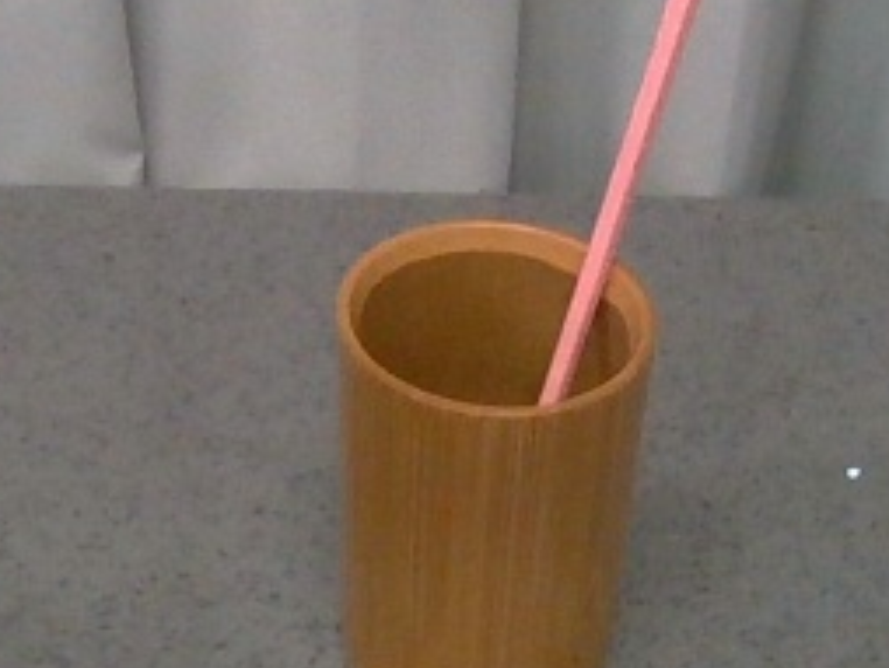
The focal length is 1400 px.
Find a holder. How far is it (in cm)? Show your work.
Position in the image: (495, 501)
Edges: (348, 486), (631, 486)
Size in the image = 631 - 348 = 283 px
Physical size: about 7.4 cm
Depth = focal length * physical size / size in the image = 1400 * 7.4 / 283 = 36.6 cm
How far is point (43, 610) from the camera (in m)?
0.44
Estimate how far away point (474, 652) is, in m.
0.37
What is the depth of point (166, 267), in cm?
59.7
